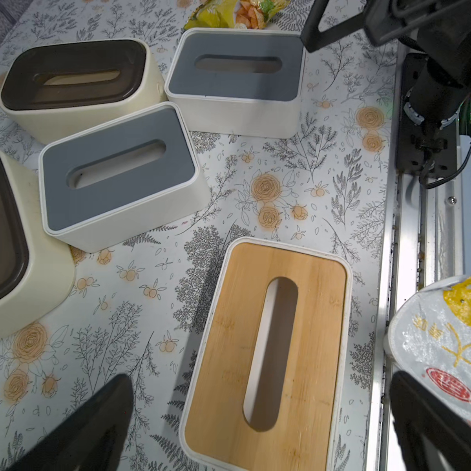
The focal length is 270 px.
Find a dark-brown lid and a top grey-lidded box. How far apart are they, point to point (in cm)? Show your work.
Dark-brown lid: pixel (61, 62), depth ≈ 35.7 cm
Top grey-lidded box: pixel (234, 82), depth ≈ 33.9 cm
Gap in the image plane ≈ 23.8 cm
Depth gap = 35.7 - 33.9 = 1.8 cm
Straight-line distance = √(gap in the image plane² + depth gap²) = √(23.8² + 1.8²) = 23.9 cm
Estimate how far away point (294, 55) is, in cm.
34.8
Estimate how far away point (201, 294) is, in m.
0.309
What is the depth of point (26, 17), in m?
0.512
